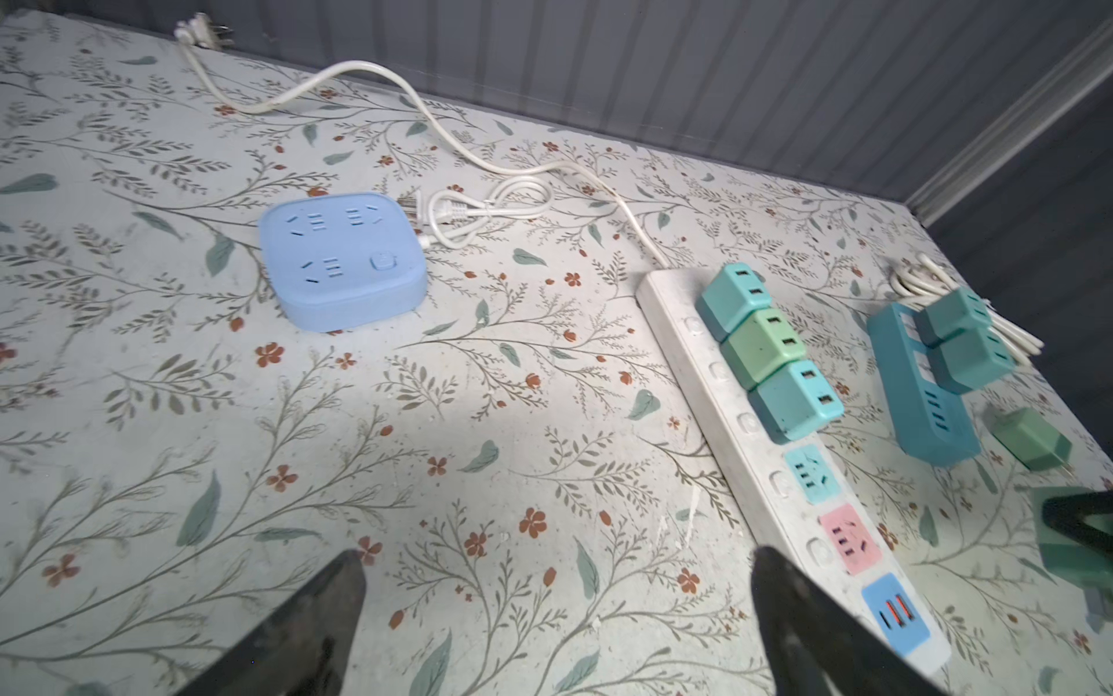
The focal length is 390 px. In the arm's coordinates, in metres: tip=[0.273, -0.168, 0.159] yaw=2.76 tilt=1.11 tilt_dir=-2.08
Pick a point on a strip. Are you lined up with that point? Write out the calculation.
Strip: pixel (740, 421)
Spot straight below the gripper: (484, 617)
Error right in the image ≈ 0.170 m
Error up in the image ≈ 0.110 m
Image right, in the arm's axes = (cos(yaw), sin(yaw)) = (cos(2.76), sin(2.76)) = (-0.928, 0.372)
Image up, in the arm's axes = (-sin(yaw), cos(yaw)) = (-0.372, -0.928)
Move = error right · image right + error up · image up = 0.170 · (-0.928, 0.372) + 0.110 · (-0.372, -0.928) = (-0.199, -0.039) m
New position = tip + move = (0.273, -0.168) + (-0.199, -0.039) = (0.074, -0.207) m
Length of the move = √((-0.199)² + (-0.039)²) = 0.203 m
Lined up (within 0.02 m)? 0.203 ≥ 0.02, so no
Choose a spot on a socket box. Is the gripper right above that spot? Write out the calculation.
Socket box: pixel (343, 258)
Spot straight below the gripper: (484, 617)
Error right in the image ≈ -0.120 m
Error up in the image ≈ 0.192 m
Image right, in the arm's axes = (cos(yaw), sin(yaw)) = (cos(2.76), sin(2.76)) = (-0.928, 0.372)
Image up, in the arm's axes = (-sin(yaw), cos(yaw)) = (-0.372, -0.928)
Move = error right · image right + error up · image up = -0.120 · (-0.928, 0.372) + 0.192 · (-0.372, -0.928) = (0.040, -0.223) m
New position = tip + move = (0.273, -0.168) + (0.040, -0.223) = (0.313, -0.391) m
Length of the move = √(0.040² + (-0.223)²) = 0.227 m
Lined up (within 0.02 m)? 0.227 ≥ 0.02, so no
